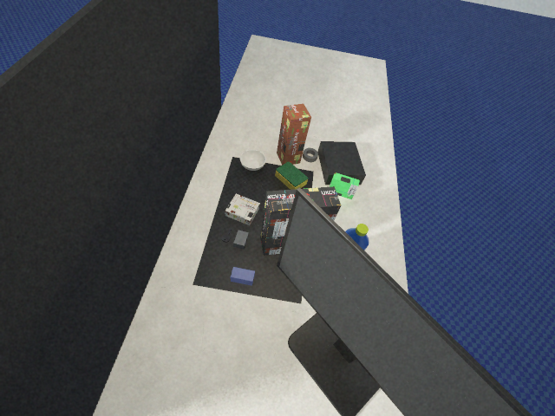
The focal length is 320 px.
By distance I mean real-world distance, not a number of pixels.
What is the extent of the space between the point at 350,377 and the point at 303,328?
15.4cm

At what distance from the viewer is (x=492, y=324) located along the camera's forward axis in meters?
1.643

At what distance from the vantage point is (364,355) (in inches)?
25.90

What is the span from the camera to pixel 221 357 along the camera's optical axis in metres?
0.753

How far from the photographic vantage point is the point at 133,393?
69.1cm

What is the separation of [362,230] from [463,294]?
128.8 centimetres

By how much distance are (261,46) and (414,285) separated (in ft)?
4.881

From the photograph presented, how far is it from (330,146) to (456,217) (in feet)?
4.385

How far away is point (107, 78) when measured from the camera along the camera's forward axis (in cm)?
78.9

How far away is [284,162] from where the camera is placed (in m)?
1.118

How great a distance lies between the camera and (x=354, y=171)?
1.085 meters

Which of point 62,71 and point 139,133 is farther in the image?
point 139,133

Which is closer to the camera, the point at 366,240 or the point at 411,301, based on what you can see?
the point at 411,301

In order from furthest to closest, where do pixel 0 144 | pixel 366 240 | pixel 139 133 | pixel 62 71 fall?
pixel 139 133 > pixel 366 240 > pixel 62 71 > pixel 0 144

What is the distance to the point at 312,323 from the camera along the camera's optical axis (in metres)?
0.813

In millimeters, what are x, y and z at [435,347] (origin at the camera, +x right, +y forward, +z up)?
(230, 463, -204)

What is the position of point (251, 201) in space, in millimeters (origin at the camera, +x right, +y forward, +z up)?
(-82, 992, 20)

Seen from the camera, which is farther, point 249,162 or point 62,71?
point 249,162

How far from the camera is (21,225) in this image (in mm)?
608

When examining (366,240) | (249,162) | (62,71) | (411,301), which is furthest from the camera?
(249,162)

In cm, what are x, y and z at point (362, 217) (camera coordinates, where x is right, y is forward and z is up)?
(28.0, 104.3, -3.0)

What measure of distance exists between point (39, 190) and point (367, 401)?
83.7 centimetres

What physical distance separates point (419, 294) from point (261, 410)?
1271 mm
